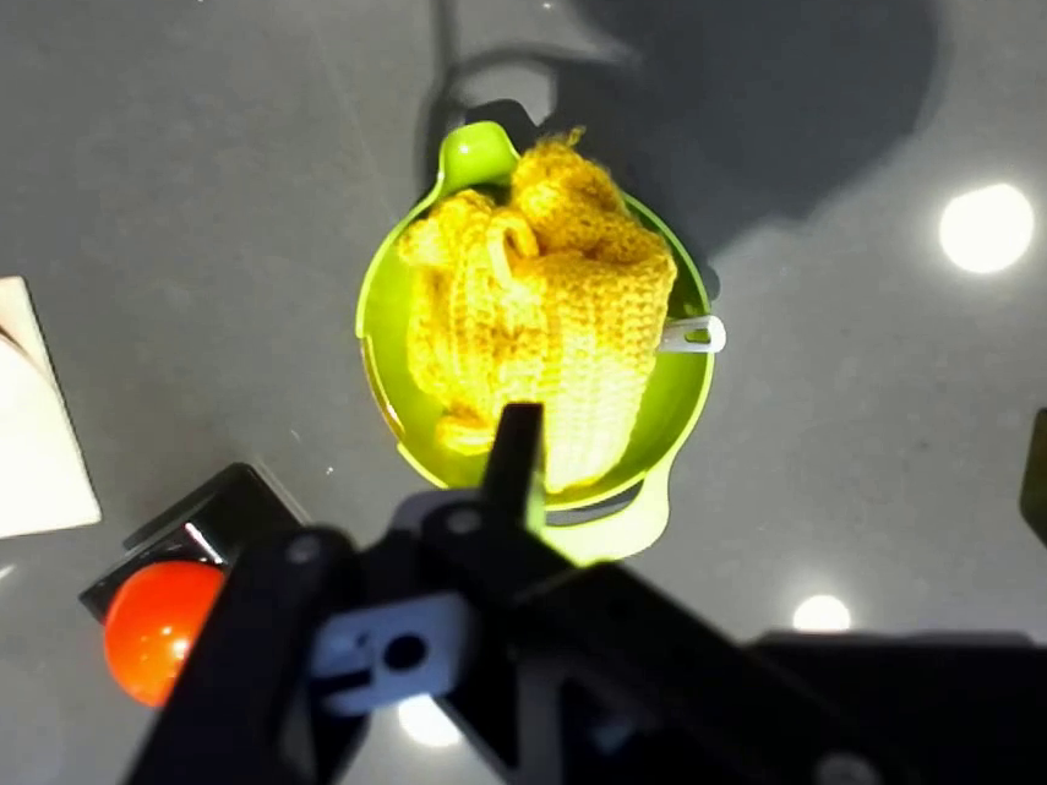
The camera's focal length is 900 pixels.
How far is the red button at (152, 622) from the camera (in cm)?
47.2
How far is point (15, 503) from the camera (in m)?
0.571
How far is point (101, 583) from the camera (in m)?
0.510
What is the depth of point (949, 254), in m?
0.543
